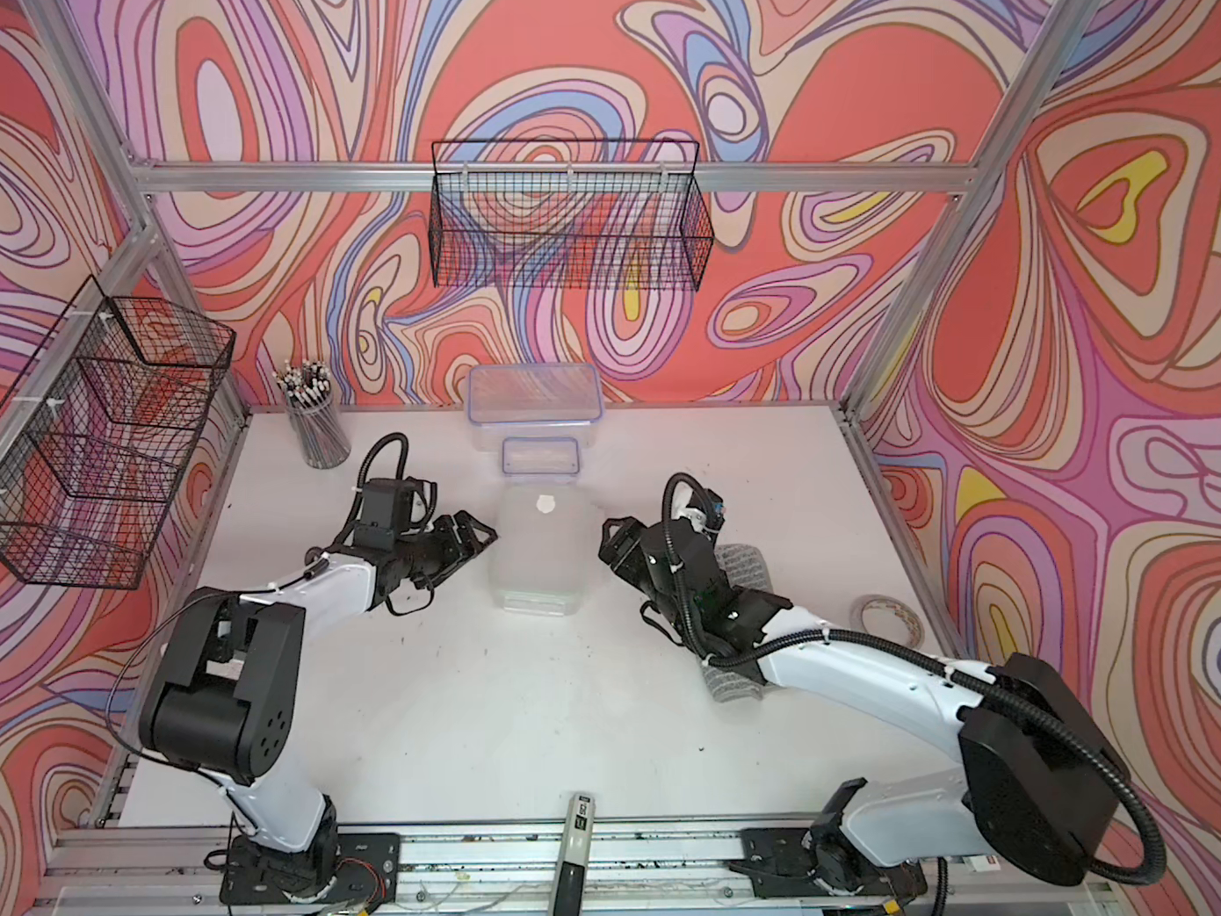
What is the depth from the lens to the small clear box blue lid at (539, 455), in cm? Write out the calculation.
Actual size ≈ 14.0 cm
Edges: (499, 455), (579, 455)
Size in the image = 579 - 499 = 80 px
Focal length ≈ 640 px
Depth = focal length × actual size / size in the image = 640 × 14.0 / 80 = 112.0 cm
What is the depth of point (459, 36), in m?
0.805
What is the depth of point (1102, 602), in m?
0.731
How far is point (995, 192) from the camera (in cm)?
90.2
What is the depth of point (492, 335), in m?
1.146
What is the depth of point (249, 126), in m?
0.879
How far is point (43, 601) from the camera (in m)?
0.763
